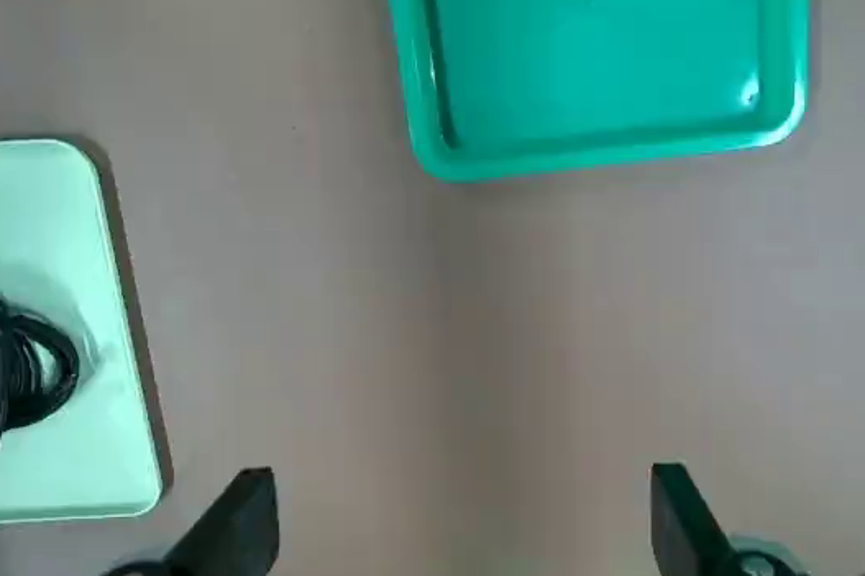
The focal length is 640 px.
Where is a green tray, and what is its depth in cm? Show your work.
Pixel: (598, 5)
Endpoints: (393, 14), (808, 14)
Apparent size = 808 − 393 = 415 px
True size ≈ 33.8 cm
Distance from the camera = focal length × true size ÷ apparent size = 640 × 33.8 ÷ 415 = 52.1 cm
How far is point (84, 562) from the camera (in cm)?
65.9
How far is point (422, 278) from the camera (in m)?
0.588
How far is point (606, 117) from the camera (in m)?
0.555
